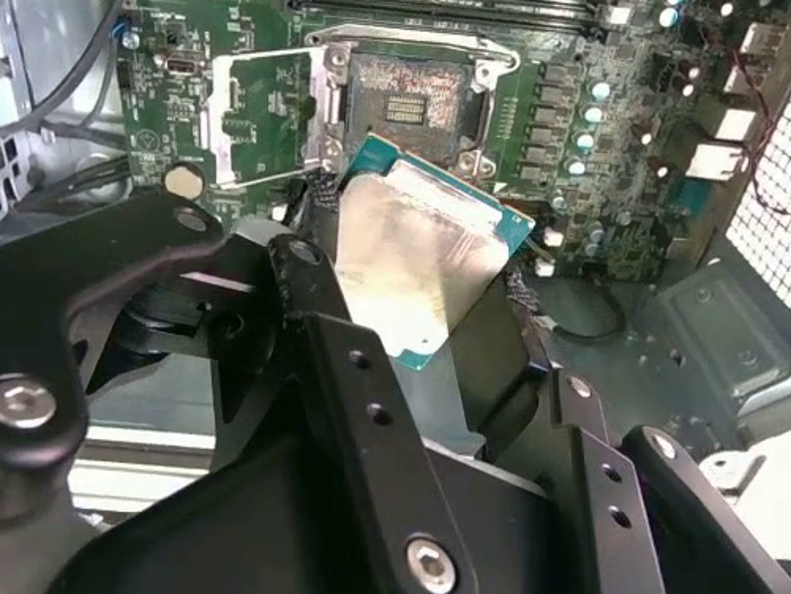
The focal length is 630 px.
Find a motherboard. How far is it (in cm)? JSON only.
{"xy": [539, 59], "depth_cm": 29.8}
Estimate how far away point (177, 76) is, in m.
0.305
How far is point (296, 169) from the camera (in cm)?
33.4
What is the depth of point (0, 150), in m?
0.320
